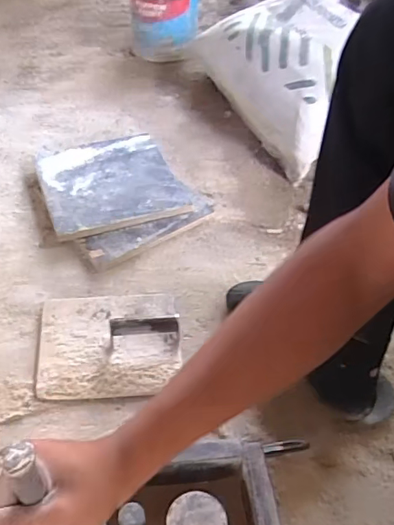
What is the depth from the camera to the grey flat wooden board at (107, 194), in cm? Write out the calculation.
Edge pixels: (51, 224), (193, 190)
Physical span parallel to the image plane ≈ 28.3 cm
Span in pixels = √((193 − 51)² + (224 − 190)²) = 146 px
Focal length ≈ 500 px
Depth = focal length × physical span / span in pixels = 500 × 28.3 / 146 = 96.9 cm
